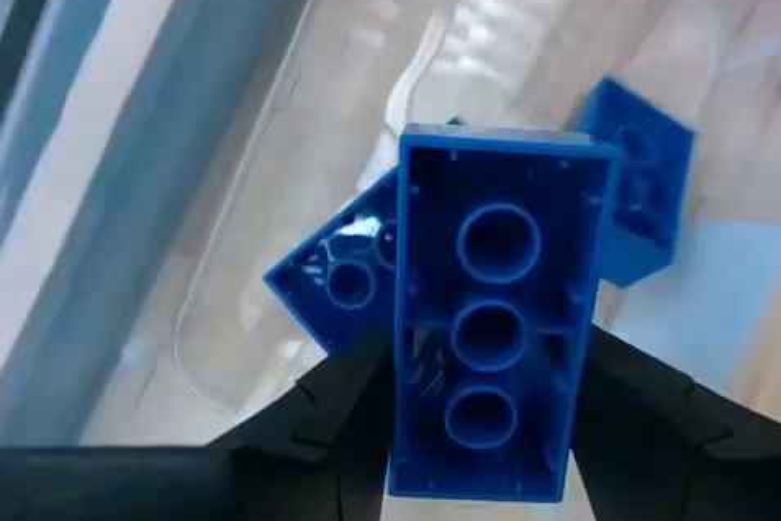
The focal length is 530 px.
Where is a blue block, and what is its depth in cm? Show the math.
Position in the image: (505, 190)
Endpoints: (395, 309), (589, 319)
Span in pixels = sqrt((589 - 395)^2 + (319 - 309)^2) = 194 px
Physical span ≈ 3.0 cm
Distance from the camera = focal length * physical span / span in pixels = 530 * 3.0 / 194 = 8.2 cm
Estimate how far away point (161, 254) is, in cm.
15.4
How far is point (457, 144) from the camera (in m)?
0.07
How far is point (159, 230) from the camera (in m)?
0.15
